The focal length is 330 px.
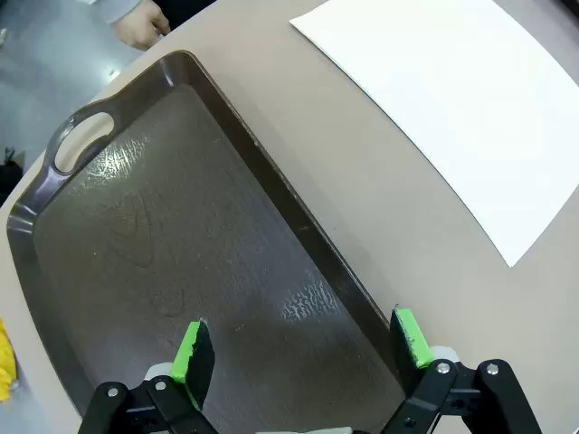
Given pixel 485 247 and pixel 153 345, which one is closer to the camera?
pixel 485 247

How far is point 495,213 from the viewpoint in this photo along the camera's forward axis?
0.738ft

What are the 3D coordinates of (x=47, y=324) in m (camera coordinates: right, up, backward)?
(-0.245, -0.107, -0.257)

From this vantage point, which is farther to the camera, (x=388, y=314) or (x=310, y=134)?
(x=310, y=134)

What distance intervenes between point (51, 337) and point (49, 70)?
6.753ft

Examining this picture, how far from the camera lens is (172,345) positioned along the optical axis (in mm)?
244

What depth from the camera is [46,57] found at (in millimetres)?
1531

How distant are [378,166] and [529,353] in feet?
0.677

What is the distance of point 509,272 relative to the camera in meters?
0.217

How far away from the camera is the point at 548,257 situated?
0.212 m

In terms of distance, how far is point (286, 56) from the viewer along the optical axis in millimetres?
272

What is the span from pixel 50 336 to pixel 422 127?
0.399 metres

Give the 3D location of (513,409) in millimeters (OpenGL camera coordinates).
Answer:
(63, -53, -64)

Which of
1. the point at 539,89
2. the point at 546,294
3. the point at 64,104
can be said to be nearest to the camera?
the point at 546,294

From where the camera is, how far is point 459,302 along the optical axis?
22.0 cm

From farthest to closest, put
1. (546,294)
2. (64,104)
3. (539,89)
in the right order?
(64,104), (539,89), (546,294)

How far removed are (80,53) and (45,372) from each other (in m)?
1.930

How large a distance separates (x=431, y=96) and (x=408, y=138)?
0.048 m

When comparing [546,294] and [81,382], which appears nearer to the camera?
[546,294]

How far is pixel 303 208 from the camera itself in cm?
21.9

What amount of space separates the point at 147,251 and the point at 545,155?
1.186 feet

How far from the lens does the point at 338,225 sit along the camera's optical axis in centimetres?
24.3

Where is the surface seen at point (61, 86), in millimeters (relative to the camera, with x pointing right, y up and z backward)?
(-1304, 771, -1455)
